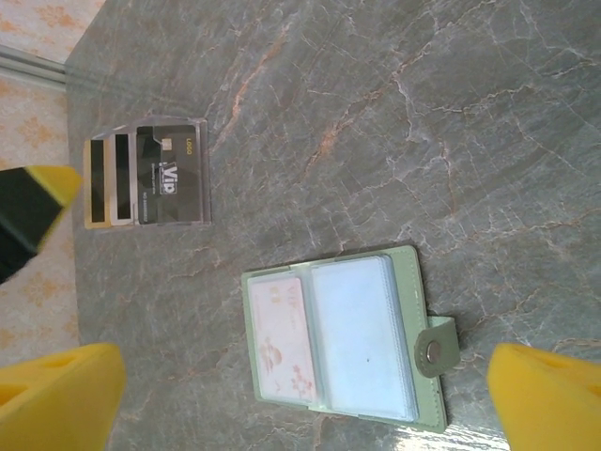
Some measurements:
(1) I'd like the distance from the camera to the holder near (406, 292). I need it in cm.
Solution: 21.3 centimeters
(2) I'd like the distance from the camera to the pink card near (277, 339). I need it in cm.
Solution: 27.5 centimeters
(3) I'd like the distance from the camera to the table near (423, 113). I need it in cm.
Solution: 21.3 centimeters
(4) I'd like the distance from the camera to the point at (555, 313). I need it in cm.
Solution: 16.9 centimeters
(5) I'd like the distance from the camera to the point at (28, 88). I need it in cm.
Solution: 66.7 centimeters
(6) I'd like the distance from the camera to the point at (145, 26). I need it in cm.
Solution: 44.7 centimeters
